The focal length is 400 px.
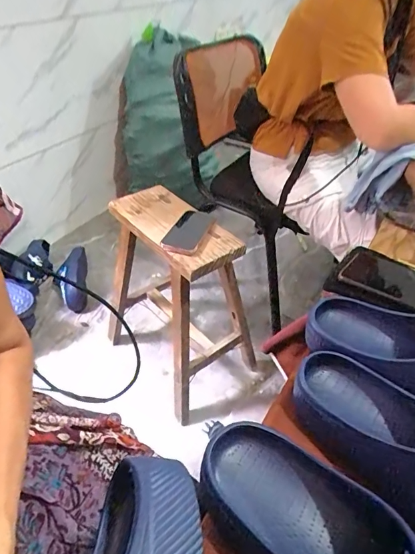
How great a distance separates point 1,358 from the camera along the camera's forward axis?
34.6 centimetres

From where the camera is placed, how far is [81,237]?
1860 mm

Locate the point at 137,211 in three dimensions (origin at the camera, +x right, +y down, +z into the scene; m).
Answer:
(-0.182, -0.168, 1.023)

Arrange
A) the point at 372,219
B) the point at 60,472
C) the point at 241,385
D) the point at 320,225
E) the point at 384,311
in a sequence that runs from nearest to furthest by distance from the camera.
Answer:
the point at 60,472 → the point at 384,311 → the point at 372,219 → the point at 320,225 → the point at 241,385

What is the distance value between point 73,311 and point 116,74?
1140 millimetres

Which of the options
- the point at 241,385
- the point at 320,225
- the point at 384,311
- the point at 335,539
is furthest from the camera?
the point at 241,385

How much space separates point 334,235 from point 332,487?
77.0 cm

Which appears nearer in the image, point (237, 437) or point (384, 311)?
point (237, 437)

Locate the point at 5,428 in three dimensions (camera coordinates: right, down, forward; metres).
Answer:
(-0.153, 0.115, 0.300)

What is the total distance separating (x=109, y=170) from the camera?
1.99 meters

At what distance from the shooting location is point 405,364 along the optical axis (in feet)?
1.31

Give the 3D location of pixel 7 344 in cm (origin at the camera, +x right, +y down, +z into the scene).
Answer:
(-17.9, 6.0, 35.4)

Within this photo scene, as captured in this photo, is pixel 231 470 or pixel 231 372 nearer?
pixel 231 470

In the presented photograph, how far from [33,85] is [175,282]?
1131mm

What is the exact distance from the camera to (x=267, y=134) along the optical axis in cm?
123.6

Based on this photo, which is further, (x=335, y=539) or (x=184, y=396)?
(x=184, y=396)

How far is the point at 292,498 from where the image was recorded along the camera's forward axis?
335 mm

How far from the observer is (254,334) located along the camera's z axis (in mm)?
1400

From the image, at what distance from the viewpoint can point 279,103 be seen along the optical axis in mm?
1097

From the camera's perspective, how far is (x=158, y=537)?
0.790 ft

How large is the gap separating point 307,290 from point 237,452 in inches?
56.75

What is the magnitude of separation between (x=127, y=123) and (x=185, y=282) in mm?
1210

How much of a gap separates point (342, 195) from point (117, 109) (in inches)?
50.77
